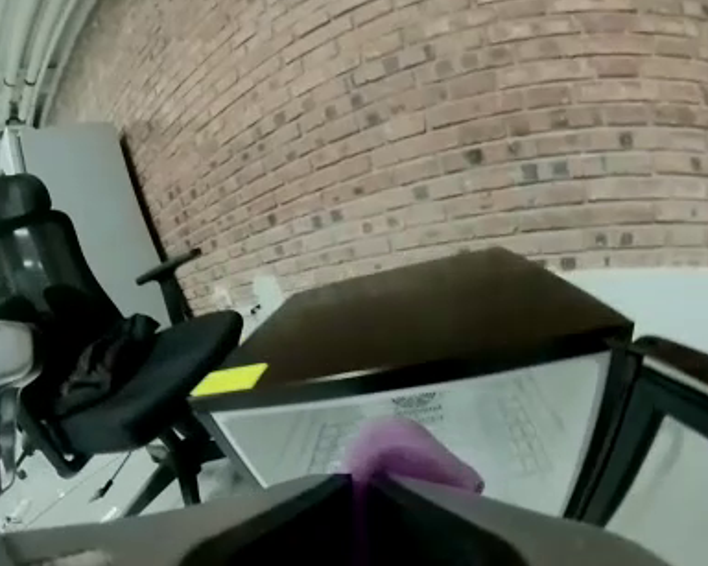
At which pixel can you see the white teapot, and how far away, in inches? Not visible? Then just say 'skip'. skip
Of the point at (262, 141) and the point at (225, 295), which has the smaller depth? point at (262, 141)
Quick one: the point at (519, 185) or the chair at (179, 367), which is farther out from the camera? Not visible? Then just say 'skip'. point at (519, 185)
